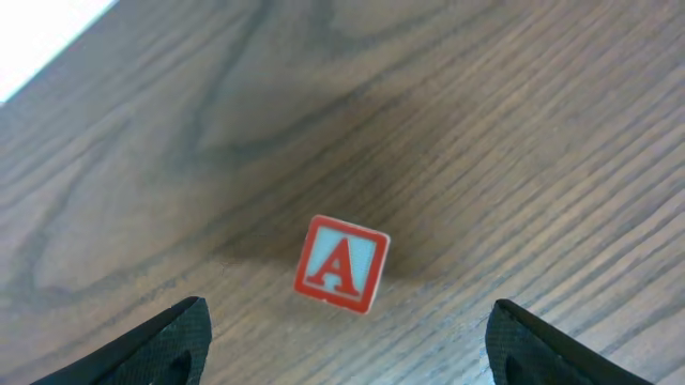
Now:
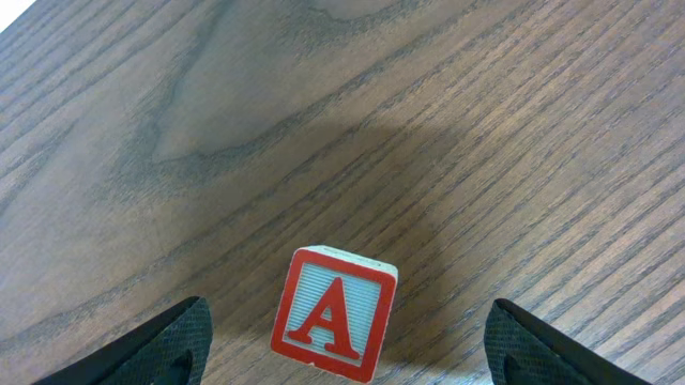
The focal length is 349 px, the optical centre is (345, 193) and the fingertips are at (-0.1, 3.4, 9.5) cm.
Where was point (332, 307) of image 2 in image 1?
[340, 259]
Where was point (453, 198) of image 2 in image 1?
[434, 184]
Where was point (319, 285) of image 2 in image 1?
[330, 243]
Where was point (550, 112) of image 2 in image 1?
[513, 118]
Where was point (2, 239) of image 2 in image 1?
[71, 214]
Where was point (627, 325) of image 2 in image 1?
[564, 281]
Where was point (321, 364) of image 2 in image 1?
[331, 300]
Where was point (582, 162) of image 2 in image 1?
[536, 156]
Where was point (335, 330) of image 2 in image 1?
[342, 276]
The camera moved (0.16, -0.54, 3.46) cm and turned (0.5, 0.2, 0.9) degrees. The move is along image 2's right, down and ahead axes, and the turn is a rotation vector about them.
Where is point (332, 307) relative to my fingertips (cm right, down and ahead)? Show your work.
Same point in image 1: (340, 259)
Lens distortion: small
Without the rotation = (340, 259) rotated by (-0.5, -0.2, -0.9) degrees = (340, 262)
Parallax in y = 262 − 307 = -45 px
Pixels from centre = 262 − 193 = 69 px
Depth = (focal length × move down − pixels from centre × move ahead) / parallax = (349 × (-0.54) − 69 × 3.46) / (-45) = (-188.46 − 238.74) / (-45) = -427.2 / (-45) = 9.5 cm
Right of the camera = (x − centre x) × depth / focal length = (332 − 345) × 9.5 / 349 = -0.4 cm
Down from the camera = (y − centre y) × depth / focal length = (307 − 193) × 9.5 / 349 = 3.1 cm
Offset = (right, down, depth) − fingertips = (-0.4, 3.1, 9.5) − (-0.1, 3.4, 9.5) = (-0.3, -0.3, 0.0) cm
Between the fingers? yes
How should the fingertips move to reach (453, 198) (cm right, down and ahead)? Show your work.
Same point in image 1: (434, 184)
Lens distortion: small
Without the rotation = (434, 184) rotated by (-0.5, -0.2, -0.9) degrees = (433, 186)
Parallax in x = 433 − 453 = -20 px
Pixels from centre = 433 − 345 = 88 px
Depth = (focal length × move right − pixels from centre × move ahead) / parallax = (349 × 0.16 − 88 × 3.46) / (-20) = (55.84 − 304.48) / (-20) = -248.64 / (-20) = 12.4 cm
Right of the camera = (x − centre x) × depth / focal length = (453 − 345) × 12.4 / 349 = 3.8 cm
Down from the camera = (y − centre y) × depth / focal length = (198 − 193) × 12.4 / 349 = 0.2 cm
Offset = (right, down, depth) − fingertips = (3.8, 0.2, 12.4) − (-0.1, 3.4, 9.5) = (3.9, -3.2, 2.9) cm
Between the fingers? no
